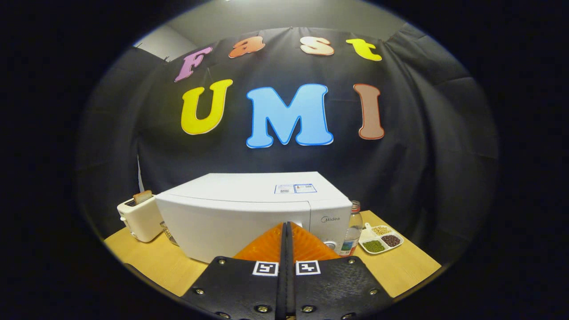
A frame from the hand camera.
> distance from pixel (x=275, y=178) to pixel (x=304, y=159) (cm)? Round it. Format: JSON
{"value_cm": 23}
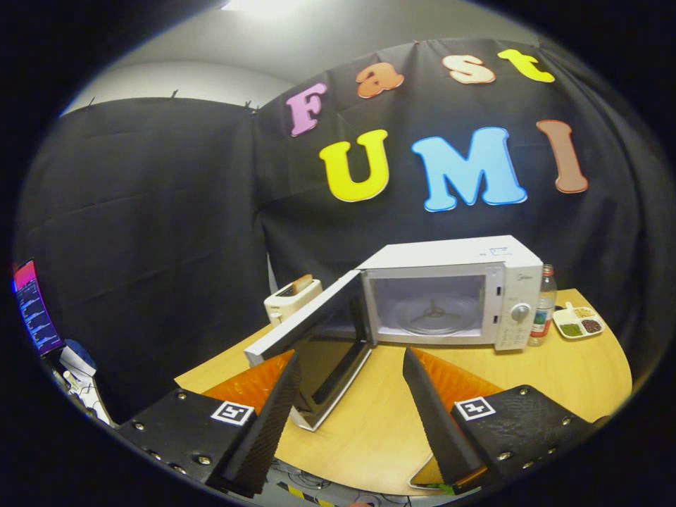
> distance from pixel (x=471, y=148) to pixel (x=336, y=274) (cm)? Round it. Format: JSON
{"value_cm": 79}
